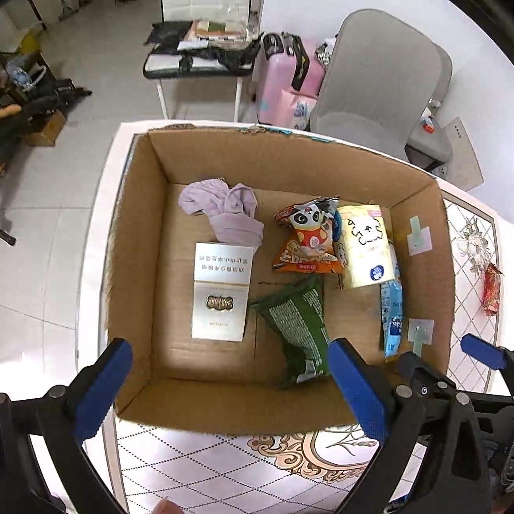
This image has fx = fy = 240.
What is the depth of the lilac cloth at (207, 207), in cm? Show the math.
Physical size ≈ 8.8 cm
Edges: (177, 200), (254, 218)
Apparent size = √((254 − 177)² + (218 − 200)²) = 79 px
Distance from the camera = focal length × physical size / apparent size = 240 × 8.8 / 79 = 26.7 cm
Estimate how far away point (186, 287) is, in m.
0.282
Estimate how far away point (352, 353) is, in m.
0.092
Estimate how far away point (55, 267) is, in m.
1.024
